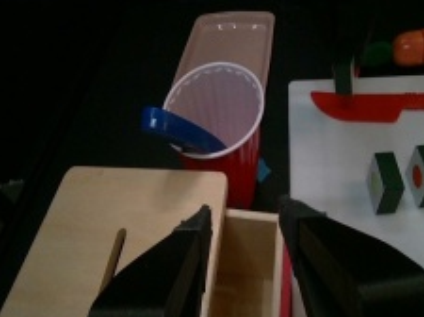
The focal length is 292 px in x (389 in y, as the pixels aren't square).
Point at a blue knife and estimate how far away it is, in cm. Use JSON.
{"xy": [164, 121], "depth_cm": 19.4}
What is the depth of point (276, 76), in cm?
43.3
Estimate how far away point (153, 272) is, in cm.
8.6
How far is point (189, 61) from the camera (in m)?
0.474
